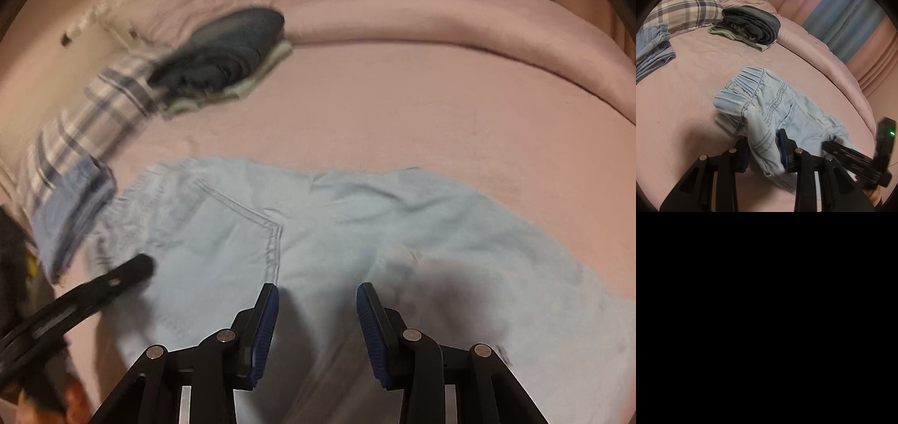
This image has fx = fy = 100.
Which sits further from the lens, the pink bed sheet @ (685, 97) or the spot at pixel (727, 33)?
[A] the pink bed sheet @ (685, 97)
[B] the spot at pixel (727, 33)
B
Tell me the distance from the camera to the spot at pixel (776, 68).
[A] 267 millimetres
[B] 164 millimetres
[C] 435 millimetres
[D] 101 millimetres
A
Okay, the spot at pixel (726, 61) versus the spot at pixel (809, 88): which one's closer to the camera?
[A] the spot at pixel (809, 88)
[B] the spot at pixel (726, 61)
B
